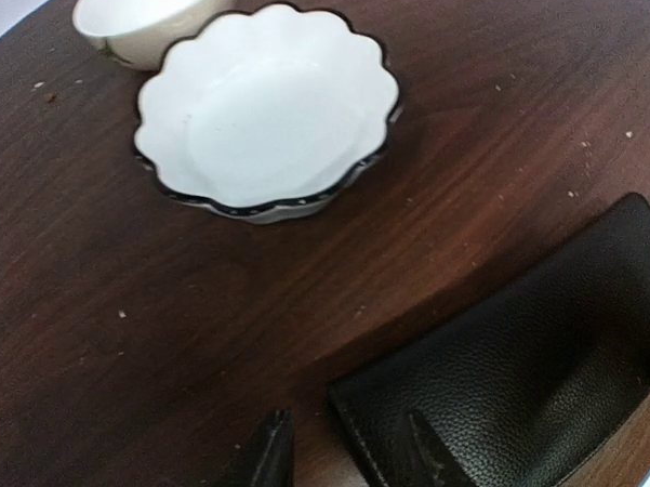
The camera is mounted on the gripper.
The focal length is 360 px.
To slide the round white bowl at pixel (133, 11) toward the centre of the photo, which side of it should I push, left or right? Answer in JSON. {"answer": "left"}
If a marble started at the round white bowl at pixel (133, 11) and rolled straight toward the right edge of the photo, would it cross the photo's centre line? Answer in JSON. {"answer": "yes"}
